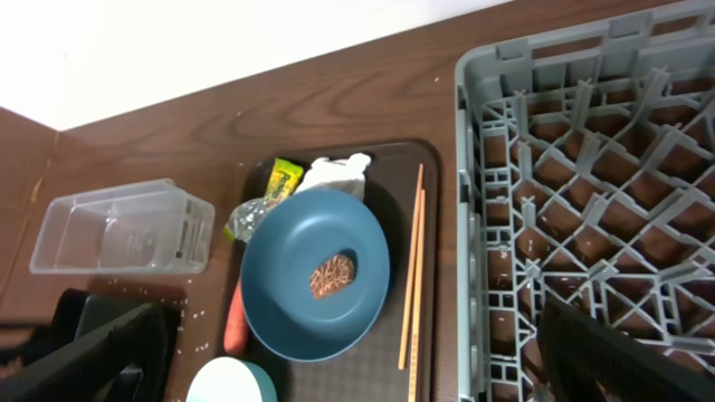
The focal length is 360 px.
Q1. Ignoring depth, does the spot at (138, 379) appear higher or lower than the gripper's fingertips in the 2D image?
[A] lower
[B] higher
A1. [A]

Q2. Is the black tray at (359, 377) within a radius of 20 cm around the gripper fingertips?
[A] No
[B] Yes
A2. [A]

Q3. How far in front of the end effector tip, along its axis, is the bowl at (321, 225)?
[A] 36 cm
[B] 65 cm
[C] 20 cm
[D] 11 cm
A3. [A]

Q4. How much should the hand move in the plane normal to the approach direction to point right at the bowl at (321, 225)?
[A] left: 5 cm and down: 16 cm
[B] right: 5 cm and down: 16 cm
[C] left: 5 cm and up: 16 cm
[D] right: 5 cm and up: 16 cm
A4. [A]

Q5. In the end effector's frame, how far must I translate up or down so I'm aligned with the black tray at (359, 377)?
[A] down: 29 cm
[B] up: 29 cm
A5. [A]

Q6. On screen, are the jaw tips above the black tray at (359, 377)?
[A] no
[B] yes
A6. [B]

